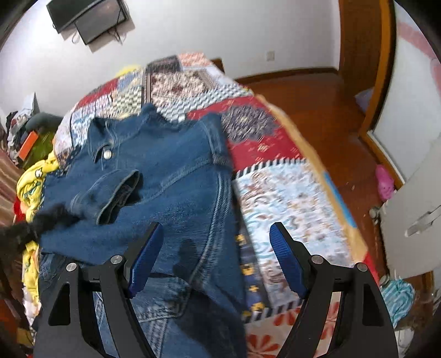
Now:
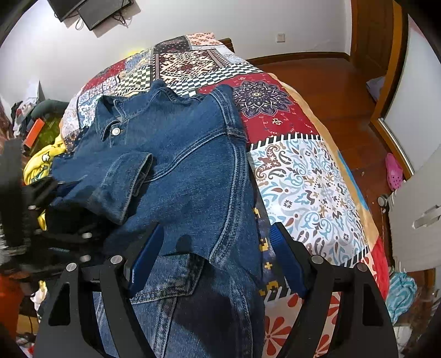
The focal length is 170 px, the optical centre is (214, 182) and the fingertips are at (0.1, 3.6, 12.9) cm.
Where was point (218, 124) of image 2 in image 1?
[204, 152]
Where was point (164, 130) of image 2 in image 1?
[152, 155]
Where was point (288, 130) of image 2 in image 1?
[274, 156]
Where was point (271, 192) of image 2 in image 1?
[256, 219]
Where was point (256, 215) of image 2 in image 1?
[240, 242]
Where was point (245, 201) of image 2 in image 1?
[226, 228]
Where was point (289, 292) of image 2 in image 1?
[275, 311]
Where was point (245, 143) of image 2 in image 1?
[231, 171]
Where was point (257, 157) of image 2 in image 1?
[243, 185]
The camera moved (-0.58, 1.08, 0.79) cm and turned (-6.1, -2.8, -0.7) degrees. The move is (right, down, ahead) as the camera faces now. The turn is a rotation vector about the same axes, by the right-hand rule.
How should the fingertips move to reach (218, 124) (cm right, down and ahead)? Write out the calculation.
Same point in image 1: (204, 152)
Lens distortion: too large to triangulate
Depth ≈ 18.8 cm
Right of the camera ≈ 0.4 cm
Down from the camera ≈ -6.7 cm
Offset = (right, down, depth) - fingertips = (0.4, -6.7, 18.8) - (0.1, 3.6, 12.9) = (0.3, -10.3, 5.9) cm
Would closing now pinch that exact spot? no
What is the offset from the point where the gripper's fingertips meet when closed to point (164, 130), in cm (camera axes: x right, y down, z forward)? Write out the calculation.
Same point in image 1: (152, 155)
Lens distortion: small
Without the rotation = (152, 155) rotated by (6.1, 2.8, 0.7) degrees = (160, 136)
Disparity in y = 136 - 130 = 6 px, too small to triangulate
Depth ≈ 24.4 cm
Right of the camera ≈ -7.8 cm
Down from the camera ≈ -8.0 cm
Offset = (right, down, depth) - fingertips = (-7.8, -8.0, 24.4) - (0.1, 3.6, 12.9) = (-7.9, -11.6, 11.5) cm
Would closing now pinch that exact spot? no
